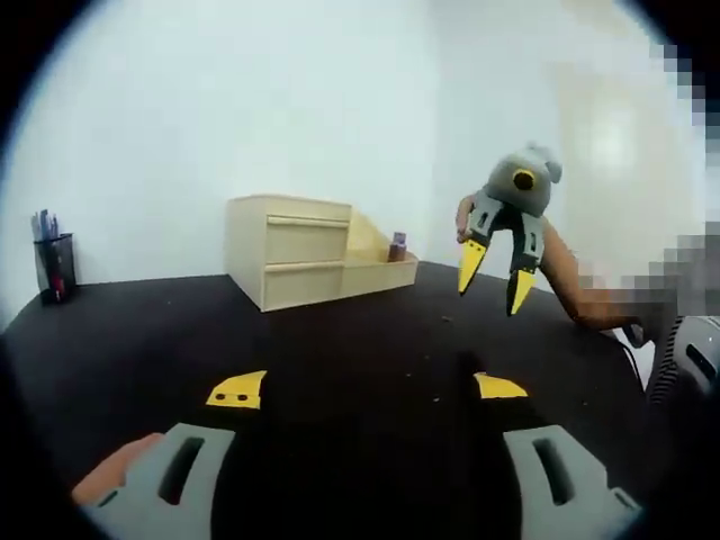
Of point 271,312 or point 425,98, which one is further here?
point 425,98

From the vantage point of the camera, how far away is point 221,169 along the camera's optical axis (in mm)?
361

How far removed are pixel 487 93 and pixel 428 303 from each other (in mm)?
863

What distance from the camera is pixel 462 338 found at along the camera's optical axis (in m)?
0.274

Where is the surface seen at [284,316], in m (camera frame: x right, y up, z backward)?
(-0.101, -0.058, -0.282)

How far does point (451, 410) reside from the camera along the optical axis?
0.148 m

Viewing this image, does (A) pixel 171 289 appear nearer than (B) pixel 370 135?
Yes

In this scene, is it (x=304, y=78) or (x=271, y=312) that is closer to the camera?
(x=271, y=312)

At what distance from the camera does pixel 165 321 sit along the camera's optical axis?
0.200m

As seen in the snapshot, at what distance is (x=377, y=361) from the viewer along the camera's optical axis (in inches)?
8.30

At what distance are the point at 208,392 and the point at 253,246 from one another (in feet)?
0.667

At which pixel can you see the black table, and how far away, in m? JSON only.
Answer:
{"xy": [338, 338], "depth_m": 0.248}

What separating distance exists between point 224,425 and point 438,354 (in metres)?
0.215

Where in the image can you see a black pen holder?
(52, 270)

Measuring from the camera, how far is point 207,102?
0.290 metres

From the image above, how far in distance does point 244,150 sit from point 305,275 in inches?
11.57

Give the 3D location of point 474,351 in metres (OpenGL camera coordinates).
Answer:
(0.125, -0.093, -0.241)

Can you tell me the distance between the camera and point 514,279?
209mm

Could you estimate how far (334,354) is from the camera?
0.705 ft

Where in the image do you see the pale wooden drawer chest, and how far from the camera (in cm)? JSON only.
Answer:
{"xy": [290, 262], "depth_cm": 29.8}

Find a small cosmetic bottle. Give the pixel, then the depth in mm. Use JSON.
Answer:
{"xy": [398, 246], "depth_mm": 497}
